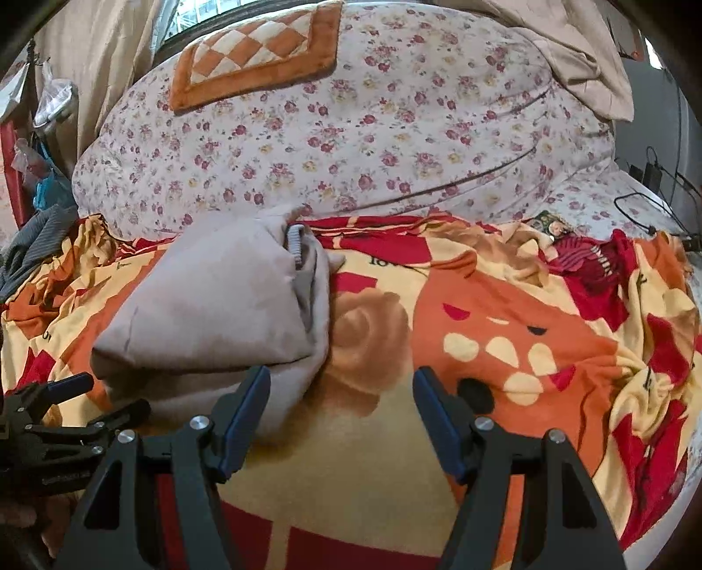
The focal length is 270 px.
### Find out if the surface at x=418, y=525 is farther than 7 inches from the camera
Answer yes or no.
no

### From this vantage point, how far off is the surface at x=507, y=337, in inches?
about 7.5 inches

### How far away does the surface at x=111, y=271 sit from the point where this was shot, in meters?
about 0.407 meters

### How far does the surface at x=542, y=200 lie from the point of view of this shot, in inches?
about 14.8 inches

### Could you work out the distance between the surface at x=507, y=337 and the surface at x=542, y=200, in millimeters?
about 379 millimeters

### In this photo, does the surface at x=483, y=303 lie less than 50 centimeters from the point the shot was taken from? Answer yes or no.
yes

